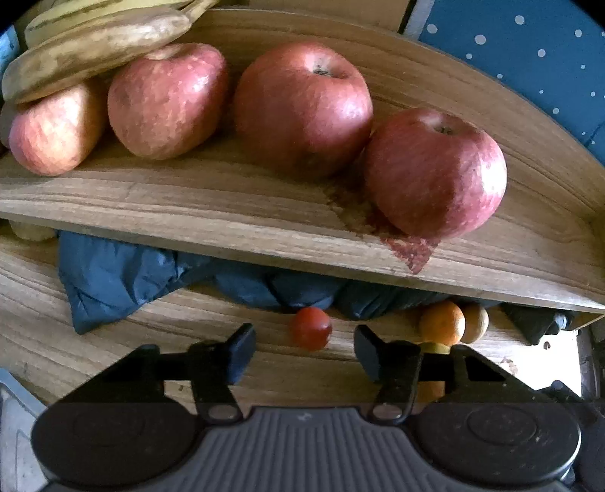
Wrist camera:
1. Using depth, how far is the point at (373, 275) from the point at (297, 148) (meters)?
0.065 meters
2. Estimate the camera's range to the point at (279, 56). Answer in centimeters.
9.3 centimeters
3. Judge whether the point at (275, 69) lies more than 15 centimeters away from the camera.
no
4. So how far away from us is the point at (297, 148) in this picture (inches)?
4.2 inches
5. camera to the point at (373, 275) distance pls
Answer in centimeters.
12.6 centimeters
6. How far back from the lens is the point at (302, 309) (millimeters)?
166 millimeters
